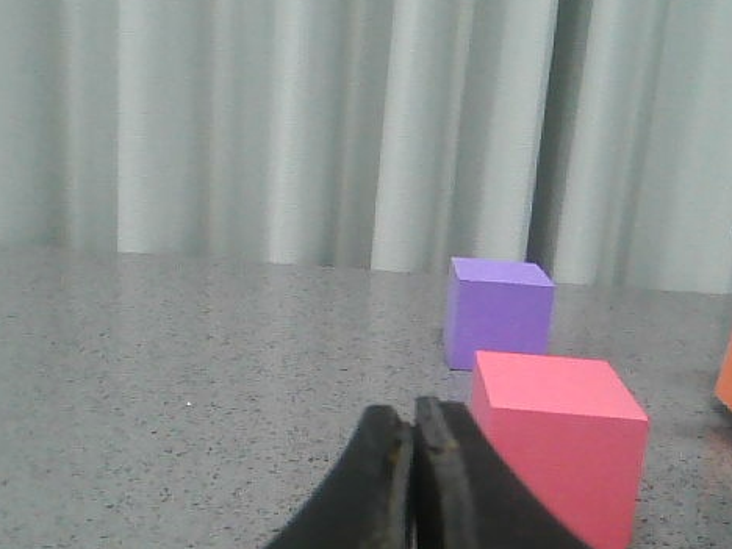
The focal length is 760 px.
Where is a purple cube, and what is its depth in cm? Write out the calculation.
Position in the image: (499, 313)
Edges: (446, 312), (552, 321)
Apparent size = √((552 − 446)² + (321 − 312)²) = 106 px
Real size ≈ 6.7 cm
Depth = focal length × real size ÷ apparent size = 760 × 6.7 ÷ 106 = 48.0 cm
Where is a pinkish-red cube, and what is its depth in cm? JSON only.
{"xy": [562, 446], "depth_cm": 29.1}
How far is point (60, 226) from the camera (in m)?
0.735
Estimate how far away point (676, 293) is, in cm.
73.3
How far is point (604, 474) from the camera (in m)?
0.294
